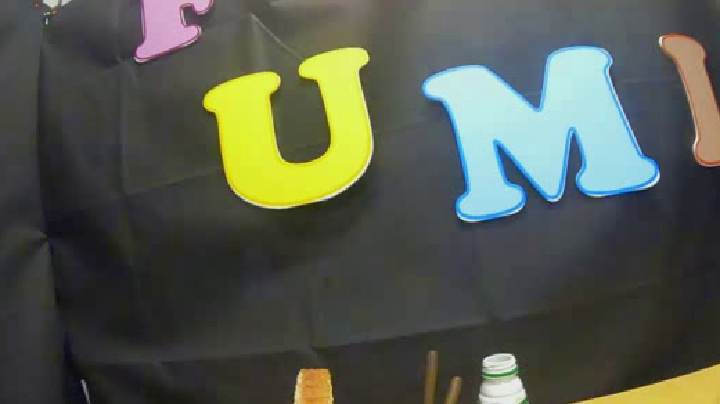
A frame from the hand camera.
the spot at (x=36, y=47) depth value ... 35.0 inches
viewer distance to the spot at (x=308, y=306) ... 28.9 inches
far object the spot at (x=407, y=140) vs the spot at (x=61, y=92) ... The spot at (x=61, y=92)
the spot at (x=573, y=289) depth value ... 26.4 inches
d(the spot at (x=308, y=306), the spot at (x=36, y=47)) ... 40.0 inches
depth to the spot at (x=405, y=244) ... 28.6 inches
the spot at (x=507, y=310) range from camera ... 26.8 inches
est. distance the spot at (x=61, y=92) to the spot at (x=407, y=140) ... 31.4 inches
